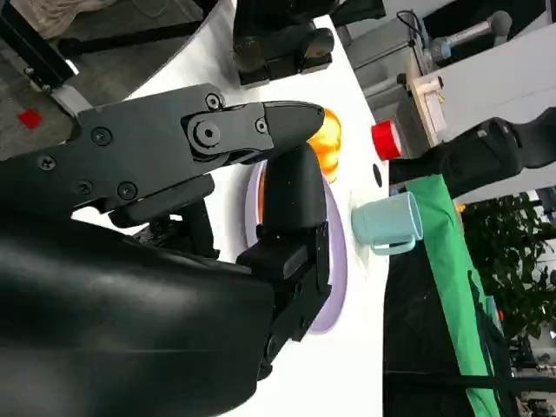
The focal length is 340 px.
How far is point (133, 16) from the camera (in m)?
1.201
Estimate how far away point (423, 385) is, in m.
0.767
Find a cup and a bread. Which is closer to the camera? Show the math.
Cup: at (388, 221), depth ≈ 52.9 cm
Bread: at (328, 139), depth ≈ 44.5 cm
Compare the depths: 44.5 < 52.9
Answer: bread
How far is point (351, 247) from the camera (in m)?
0.533
